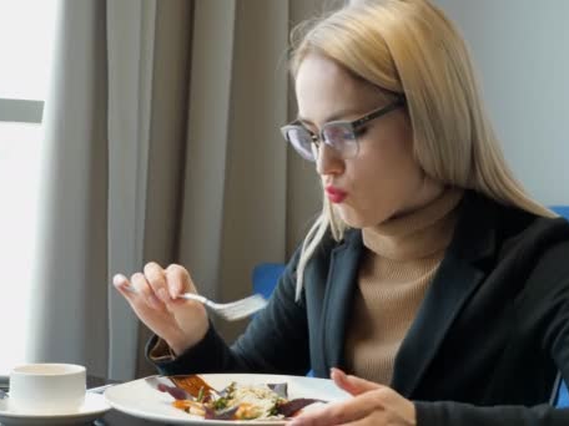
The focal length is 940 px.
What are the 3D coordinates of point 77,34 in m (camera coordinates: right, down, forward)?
(-0.49, -0.43, 2.22)

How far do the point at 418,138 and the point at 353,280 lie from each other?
9.7 inches

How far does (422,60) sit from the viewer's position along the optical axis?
1.14m

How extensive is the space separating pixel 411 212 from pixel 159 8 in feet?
4.54

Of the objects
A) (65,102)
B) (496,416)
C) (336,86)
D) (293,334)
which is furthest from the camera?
(65,102)

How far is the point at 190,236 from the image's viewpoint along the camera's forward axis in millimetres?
2489

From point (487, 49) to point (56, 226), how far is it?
138cm

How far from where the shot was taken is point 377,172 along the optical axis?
45.6 inches

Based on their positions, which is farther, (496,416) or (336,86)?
(336,86)

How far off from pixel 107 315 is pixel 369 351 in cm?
126

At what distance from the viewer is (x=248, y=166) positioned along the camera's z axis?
2.62 m

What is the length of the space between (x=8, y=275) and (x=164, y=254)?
41cm

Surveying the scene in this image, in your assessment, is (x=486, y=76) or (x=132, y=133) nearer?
(x=132, y=133)

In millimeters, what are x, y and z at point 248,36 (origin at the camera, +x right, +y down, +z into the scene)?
(-99, -491, 2600)

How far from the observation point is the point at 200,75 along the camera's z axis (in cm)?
247

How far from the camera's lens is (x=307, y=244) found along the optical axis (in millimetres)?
1419

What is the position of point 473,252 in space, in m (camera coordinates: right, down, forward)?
(0.24, 0.05, 1.17)

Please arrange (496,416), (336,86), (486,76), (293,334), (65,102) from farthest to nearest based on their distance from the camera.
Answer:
(486,76) > (65,102) > (293,334) > (336,86) > (496,416)

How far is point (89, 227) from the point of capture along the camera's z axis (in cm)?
231

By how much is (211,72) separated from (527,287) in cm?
151

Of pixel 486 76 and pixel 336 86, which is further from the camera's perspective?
pixel 486 76

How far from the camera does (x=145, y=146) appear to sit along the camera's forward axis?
236cm

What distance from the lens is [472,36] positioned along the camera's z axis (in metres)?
2.83
